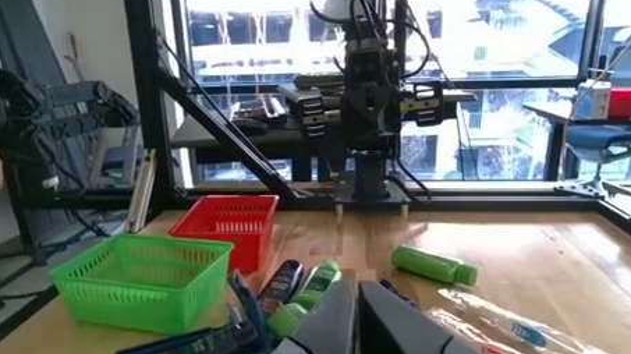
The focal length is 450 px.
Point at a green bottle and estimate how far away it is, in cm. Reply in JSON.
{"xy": [435, 266], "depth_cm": 51.3}
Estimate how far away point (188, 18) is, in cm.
351.4
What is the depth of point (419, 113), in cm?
57.8
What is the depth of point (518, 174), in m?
3.547
